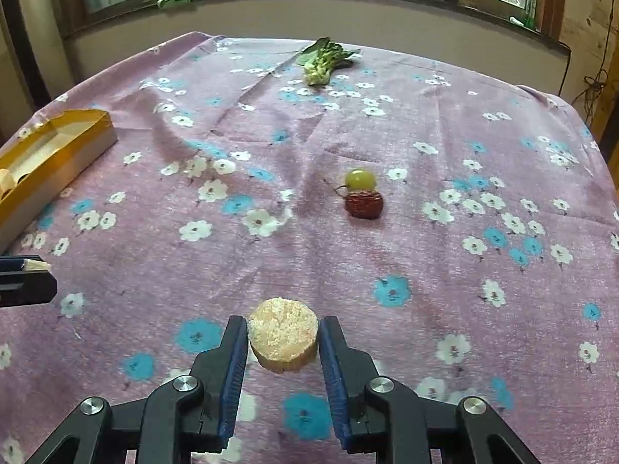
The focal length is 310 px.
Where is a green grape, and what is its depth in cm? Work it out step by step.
Location: (360, 178)
Edges: (343, 180), (376, 179)
Size in pixels = √((376 - 343)² + (180 - 179)²) = 33 px
True size ≈ 2.6 cm
Depth = focal length · true size / size in pixels = 310 · 2.6 / 33 = 24.4 cm
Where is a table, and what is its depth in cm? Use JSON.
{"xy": [459, 363], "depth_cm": 15.1}
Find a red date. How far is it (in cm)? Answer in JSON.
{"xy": [364, 205], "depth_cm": 22.3}
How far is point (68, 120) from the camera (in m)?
0.37
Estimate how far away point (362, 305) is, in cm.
18.3
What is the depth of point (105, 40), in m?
1.38
